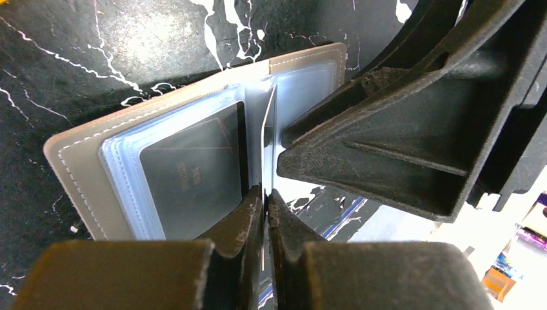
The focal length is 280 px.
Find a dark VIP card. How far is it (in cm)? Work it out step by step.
Position in the image: (194, 163)
Opposite edges: (154, 200), (246, 155)
Apparent span = √((246 - 154)² + (200 - 155)²) = 102 px
True span ≈ 5.4 cm
Distance = focal length · true span / apparent span = 280 · 5.4 / 102 = 14.8 cm
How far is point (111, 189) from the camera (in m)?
0.12
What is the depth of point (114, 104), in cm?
10.6
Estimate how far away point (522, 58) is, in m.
0.09
